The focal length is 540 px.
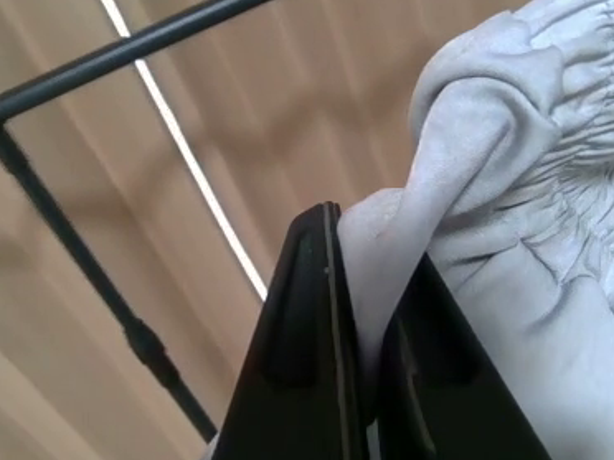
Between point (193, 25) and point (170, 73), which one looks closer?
point (193, 25)

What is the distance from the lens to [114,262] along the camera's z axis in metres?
0.758

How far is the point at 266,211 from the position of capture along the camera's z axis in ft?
2.533

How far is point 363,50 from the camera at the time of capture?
70.4 cm

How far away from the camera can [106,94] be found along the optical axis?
2.116 ft

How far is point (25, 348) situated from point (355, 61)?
24.23 inches

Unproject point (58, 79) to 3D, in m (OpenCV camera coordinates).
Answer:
(-0.190, -0.115, 0.417)

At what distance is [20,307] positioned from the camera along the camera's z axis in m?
0.746

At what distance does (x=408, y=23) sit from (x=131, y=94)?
35.9 cm

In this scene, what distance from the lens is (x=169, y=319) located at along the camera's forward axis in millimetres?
821

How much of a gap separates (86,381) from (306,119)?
520 millimetres

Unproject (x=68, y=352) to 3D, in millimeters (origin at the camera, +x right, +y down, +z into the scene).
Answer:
(-354, 181, 795)

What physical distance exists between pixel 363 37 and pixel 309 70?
0.081 metres

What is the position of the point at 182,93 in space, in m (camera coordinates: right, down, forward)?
(-0.152, -0.167, 0.665)

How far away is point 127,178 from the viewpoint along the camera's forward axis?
697mm

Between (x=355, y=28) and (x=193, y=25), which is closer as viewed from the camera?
(x=193, y=25)

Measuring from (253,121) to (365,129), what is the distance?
0.157 meters

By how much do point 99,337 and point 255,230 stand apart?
11.01 inches

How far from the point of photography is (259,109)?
709 millimetres

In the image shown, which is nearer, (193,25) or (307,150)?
(193,25)

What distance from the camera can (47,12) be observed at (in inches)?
23.64
